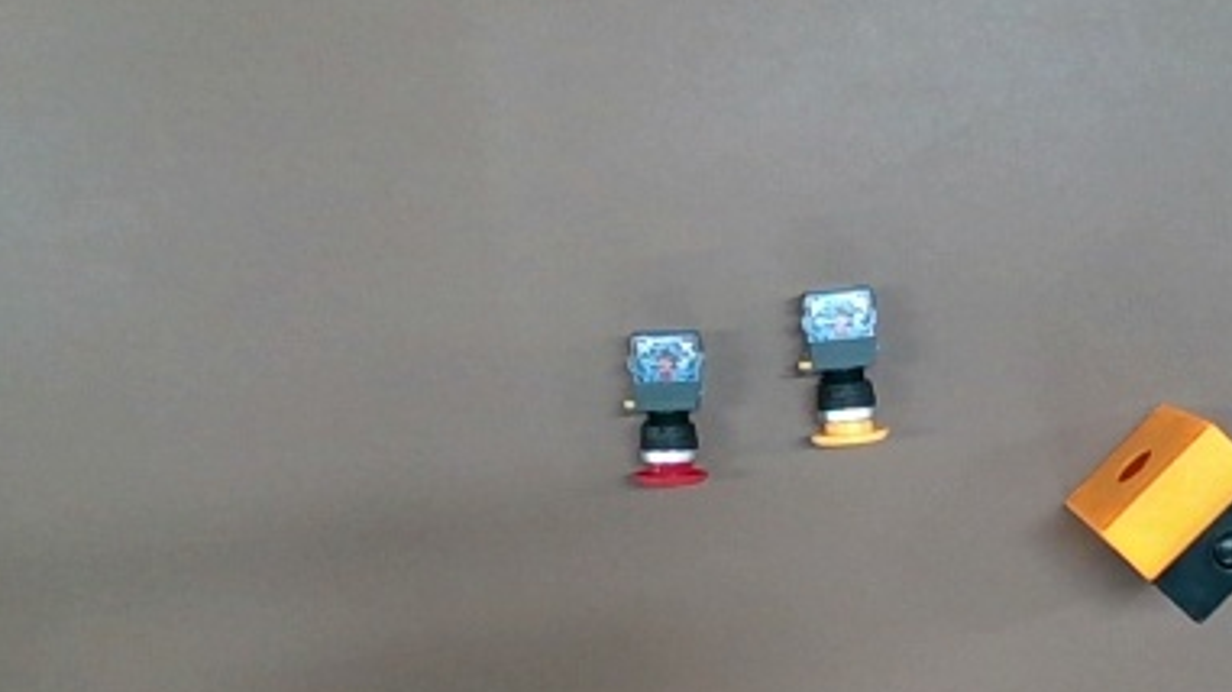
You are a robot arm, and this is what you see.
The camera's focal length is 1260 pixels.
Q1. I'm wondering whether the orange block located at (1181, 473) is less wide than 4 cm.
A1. No.

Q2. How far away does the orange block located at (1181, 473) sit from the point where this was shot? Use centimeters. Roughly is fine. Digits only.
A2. 57

